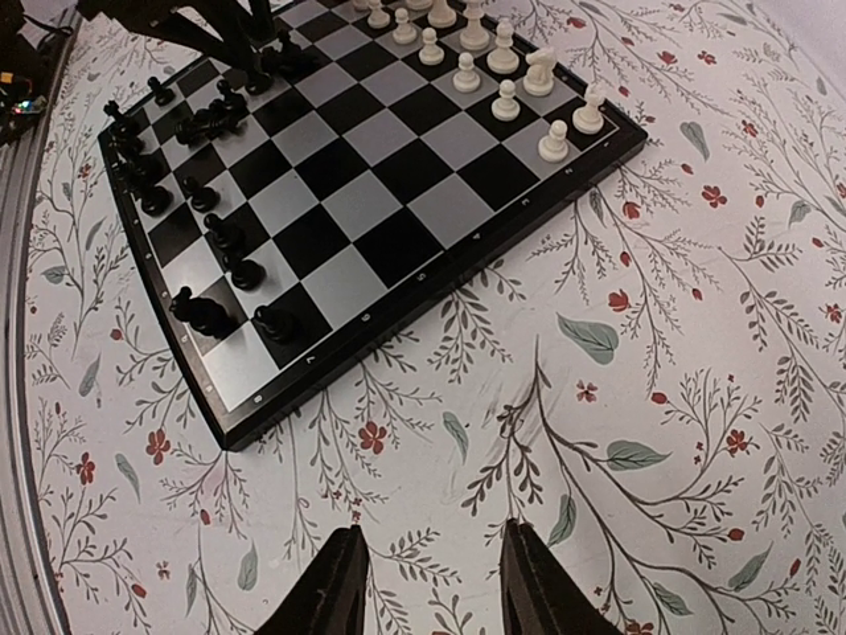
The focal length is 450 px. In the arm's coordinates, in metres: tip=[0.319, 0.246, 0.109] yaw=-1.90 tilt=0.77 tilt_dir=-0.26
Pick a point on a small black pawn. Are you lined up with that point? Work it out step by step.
Small black pawn: pixel (204, 197)
Spot straight below the gripper: (448, 505)
Gap right in the image ≈ -0.131 m
Gap up in the image ≈ 0.159 m
Image right, in the arm's axes = (cos(yaw), sin(yaw)) = (cos(-1.90), sin(-1.90)) = (-0.323, -0.946)
Image up, in the arm's axes = (-sin(yaw), cos(yaw)) = (0.946, -0.323)
Move = gap right × image right + gap up × image up = -0.131 × (-0.323, -0.946) + 0.159 × (0.946, -0.323) = (0.193, 0.073) m
Target = tip + move = (0.319, 0.246) + (0.193, 0.073) = (0.512, 0.319) m
Distance to move = √(0.193² + 0.073²) = 0.206 m
Lined up (within 0.02 m)? 0.206 ≥ 0.02, so no
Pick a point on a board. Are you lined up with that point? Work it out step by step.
Board: pixel (374, 184)
Spot straight below the gripper: (448, 505)
Gap right in the image ≈ -0.032 m
Gap up in the image ≈ 0.157 m
Image right, in the arm's axes = (cos(yaw), sin(yaw)) = (cos(-1.90), sin(-1.90)) = (-0.323, -0.946)
Image up, in the arm's axes = (-sin(yaw), cos(yaw)) = (0.946, -0.323)
Move = gap right × image right + gap up × image up = -0.032 × (-0.323, -0.946) + 0.157 × (0.946, -0.323) = (0.159, -0.020) m
Target = tip + move = (0.319, 0.246) + (0.159, -0.020) = (0.478, 0.226) m
Distance to move = √(0.159² + (-0.020)²) = 0.160 m
Lined up (within 0.02 m)? 0.160 ≥ 0.02, so no
